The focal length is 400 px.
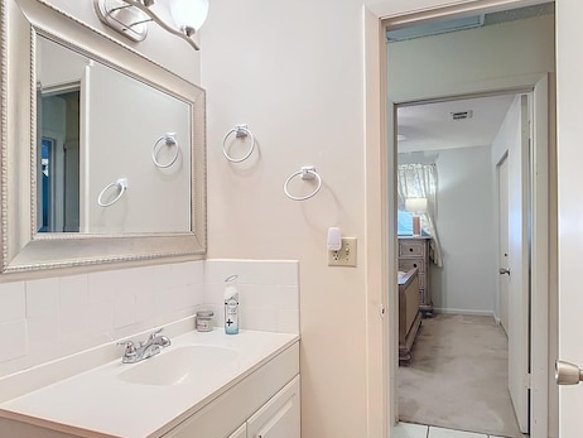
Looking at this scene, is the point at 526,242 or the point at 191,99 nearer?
the point at 191,99

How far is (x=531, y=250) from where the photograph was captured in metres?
2.35

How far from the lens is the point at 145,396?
1.04 m

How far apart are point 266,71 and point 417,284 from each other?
3.76m

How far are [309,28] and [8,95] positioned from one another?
1.13m

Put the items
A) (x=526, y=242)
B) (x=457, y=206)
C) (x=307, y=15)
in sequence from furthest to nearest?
(x=457, y=206)
(x=526, y=242)
(x=307, y=15)

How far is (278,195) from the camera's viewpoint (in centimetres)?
170

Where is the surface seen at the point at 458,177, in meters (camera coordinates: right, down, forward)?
(2.36, -0.59, 5.79)

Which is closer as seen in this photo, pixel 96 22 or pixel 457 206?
pixel 96 22

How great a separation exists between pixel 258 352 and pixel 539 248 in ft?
5.63

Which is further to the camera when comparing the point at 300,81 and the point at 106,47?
the point at 300,81

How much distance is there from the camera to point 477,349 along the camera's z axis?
13.4 ft

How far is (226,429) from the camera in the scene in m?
1.14

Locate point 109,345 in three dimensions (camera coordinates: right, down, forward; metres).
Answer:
(-0.59, 0.41, 1.30)

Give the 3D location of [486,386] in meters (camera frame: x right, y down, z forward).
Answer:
(1.49, 1.28, 3.11)

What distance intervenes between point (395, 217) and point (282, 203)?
100 cm

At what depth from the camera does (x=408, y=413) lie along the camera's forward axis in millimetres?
2705

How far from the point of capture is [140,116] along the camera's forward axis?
1500 millimetres

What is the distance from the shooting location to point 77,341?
1200 mm

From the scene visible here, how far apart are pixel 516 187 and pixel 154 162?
2.70 meters

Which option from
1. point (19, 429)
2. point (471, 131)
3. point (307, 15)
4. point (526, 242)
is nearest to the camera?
point (19, 429)

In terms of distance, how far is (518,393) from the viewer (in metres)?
2.52

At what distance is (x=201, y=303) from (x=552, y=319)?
1.86m
